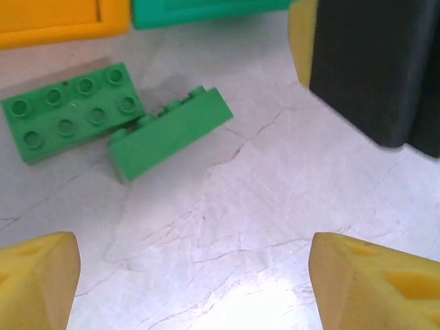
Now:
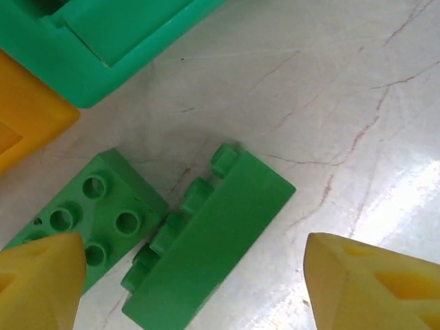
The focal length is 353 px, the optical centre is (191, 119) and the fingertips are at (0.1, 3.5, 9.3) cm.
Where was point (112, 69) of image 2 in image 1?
[164, 13]
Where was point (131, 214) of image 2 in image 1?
[132, 100]
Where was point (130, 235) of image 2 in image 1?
[127, 111]
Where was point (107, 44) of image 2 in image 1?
out of view
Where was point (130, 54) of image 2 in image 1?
[176, 11]
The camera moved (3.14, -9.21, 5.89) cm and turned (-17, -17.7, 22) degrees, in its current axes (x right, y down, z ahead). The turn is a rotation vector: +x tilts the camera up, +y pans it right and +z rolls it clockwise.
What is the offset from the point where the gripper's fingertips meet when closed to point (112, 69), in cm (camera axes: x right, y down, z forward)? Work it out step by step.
In image 1: (164, 13)
Lens distortion: small
Without the rotation = (164, 13) rotated by (17, 17.7, -22) degrees = (210, -116)
Parallax in y = -116 − 69 = -185 px
Pixels from centre = -116 − 119 = -235 px
Depth = (focal length × move down − pixels from centre × move ahead) ÷ parallax = (353 × (-9.21) − (-235) × 5.89) ÷ (-185) = (-3251.13 − (-1384.15)) ÷ (-185) = -1866.98 ÷ (-185) = 10.1 cm
Right of the camera = (x − centre x) × depth ÷ focal length = (112 − 191) × 10.1 ÷ 353 = -2.3 cm
Down from the camera = (y − centre y) × depth ÷ focal length = (69 − 119) × 10.1 ÷ 353 = -1.4 cm
Offset = (right, down, depth) − fingertips = (-2.3, -1.4, 10.1) − (0.1, 3.5, 9.3) = (-2.4, -4.9, 0.8) cm
Between the fingers? no
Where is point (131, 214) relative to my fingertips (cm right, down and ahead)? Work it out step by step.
In image 1: (132, 100)
Lens distortion: small
Without the rotation = (132, 100) rotated by (17, 17.7, -22) degrees = (216, -4)
Parallax in y = -4 − 214 = -218 px
Pixels from centre = -4 − 119 = -123 px
Depth = (focal length × move down − pixels from centre × move ahead) ÷ parallax = (353 × (-9.21) − (-123) × 5.89) ÷ (-218) = (-3251.13 − (-724.47)) ÷ (-218) = -2526.66 ÷ (-218) = 11.6 cm
Right of the camera = (x − centre x) × depth ÷ focal length = (131 − 191) × 11.6 ÷ 353 = -2.0 cm
Down from the camera = (y − centre y) × depth ÷ focal length = (214 − 119) × 11.6 ÷ 353 = 3.1 cm
Offset = (right, down, depth) − fingertips = (-2.0, 3.1, 11.6) − (0.1, 3.5, 9.3) = (-2.1, -0.4, 2.3) cm
Between the fingers? no
